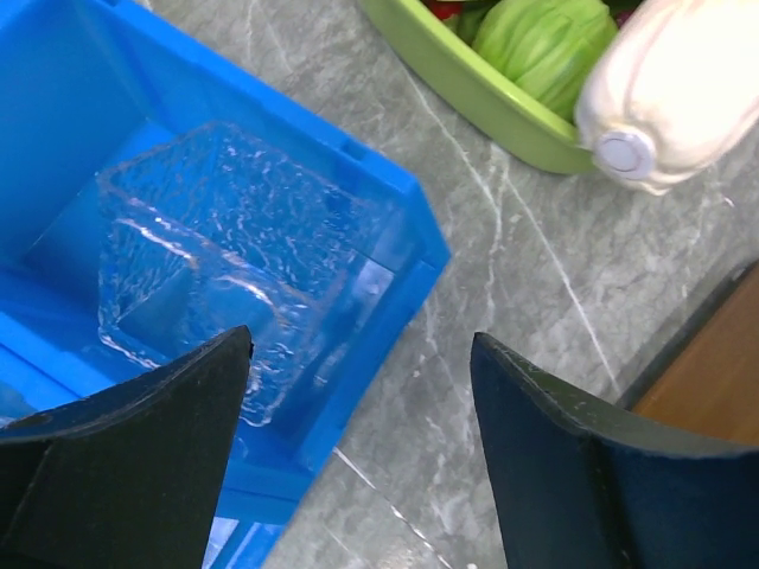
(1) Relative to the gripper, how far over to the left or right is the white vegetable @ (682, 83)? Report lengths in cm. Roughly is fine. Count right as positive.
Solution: 13
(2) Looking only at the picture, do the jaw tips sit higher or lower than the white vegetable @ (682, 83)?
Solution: lower
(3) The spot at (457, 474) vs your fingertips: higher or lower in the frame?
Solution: lower
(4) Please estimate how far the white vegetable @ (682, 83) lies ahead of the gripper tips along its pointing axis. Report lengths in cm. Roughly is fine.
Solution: 11
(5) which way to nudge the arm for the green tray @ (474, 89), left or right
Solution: right
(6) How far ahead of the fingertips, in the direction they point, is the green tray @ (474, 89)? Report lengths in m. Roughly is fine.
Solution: 0.20
